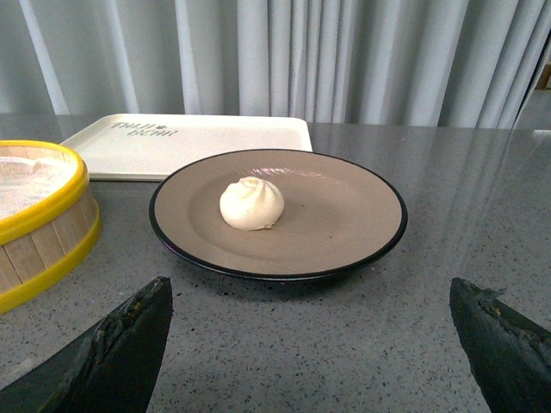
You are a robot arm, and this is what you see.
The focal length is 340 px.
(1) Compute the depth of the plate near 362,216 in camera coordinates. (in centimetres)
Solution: 31.4 centimetres
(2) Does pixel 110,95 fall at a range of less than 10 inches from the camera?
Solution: No
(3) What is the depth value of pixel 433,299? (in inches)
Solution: 10.6 inches
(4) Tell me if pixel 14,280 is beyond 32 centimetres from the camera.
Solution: No
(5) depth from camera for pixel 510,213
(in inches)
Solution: 15.3 inches
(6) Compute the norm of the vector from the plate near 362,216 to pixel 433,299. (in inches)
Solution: 3.6 inches
